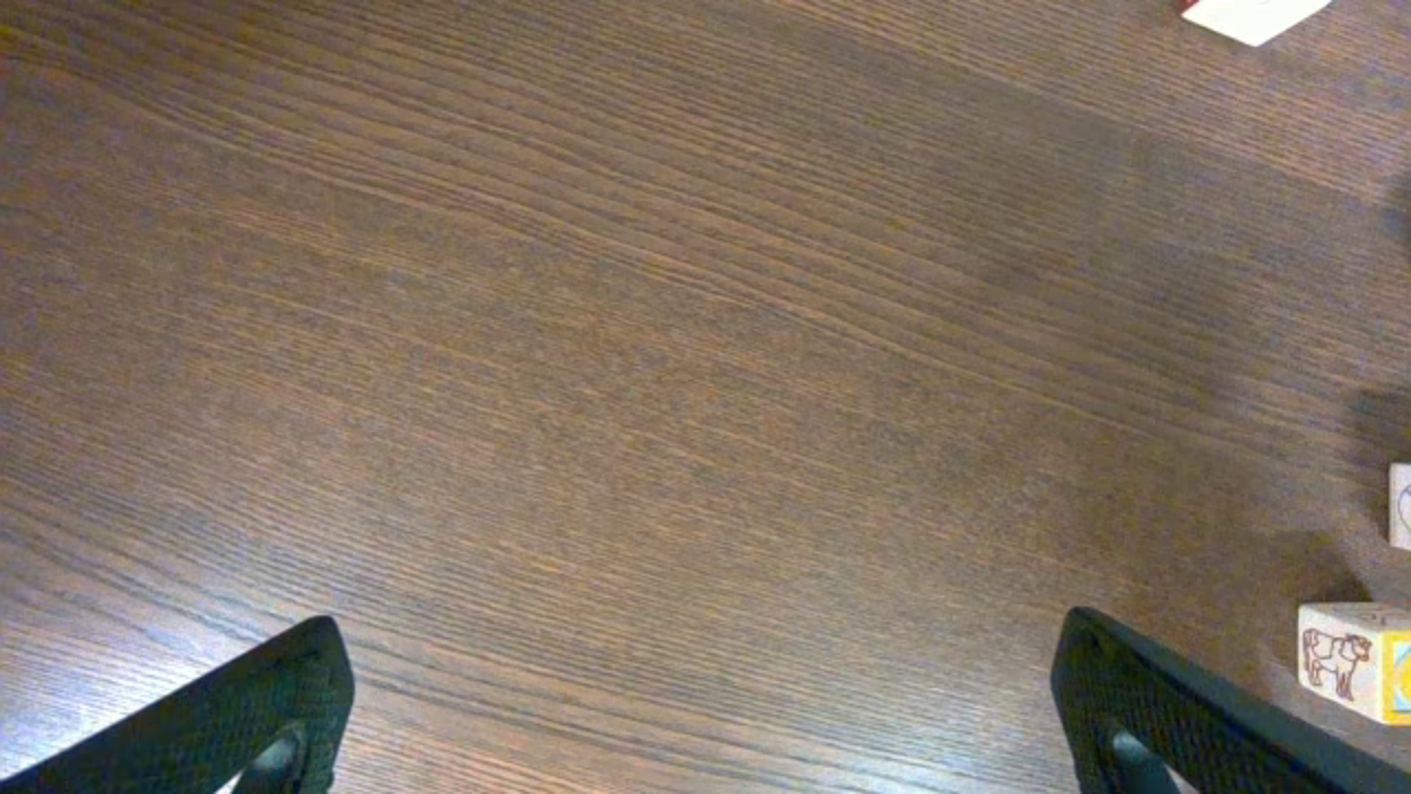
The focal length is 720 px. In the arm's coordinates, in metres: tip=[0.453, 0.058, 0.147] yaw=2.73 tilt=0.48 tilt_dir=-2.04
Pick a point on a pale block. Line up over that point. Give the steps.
Pale block: pixel (1354, 636)
Spot straight below the gripper: (692, 504)
Gap right in the picture ≈ 0.222 m
Gap up in the picture ≈ -0.041 m
Picture right, in the arm's axes = (cos(yaw), sin(yaw)) = (cos(2.73), sin(2.73)) = (-0.916, 0.400)
Picture up, in the arm's axes = (-sin(yaw), cos(yaw)) = (-0.400, -0.916)
Move = gap right * picture right + gap up * picture up = 0.222 * (-0.916, 0.400) + (-0.041) * (-0.400, -0.916) = (-0.187, 0.126) m
New position = tip + move = (0.453, 0.058) + (-0.187, 0.126) = (0.266, 0.184) m
Distance to move = sqrt((-0.187)^2 + 0.126^2) = 0.225 m
Lined up to begin with (within 0.02 m)? 0.225 >= 0.02, so no
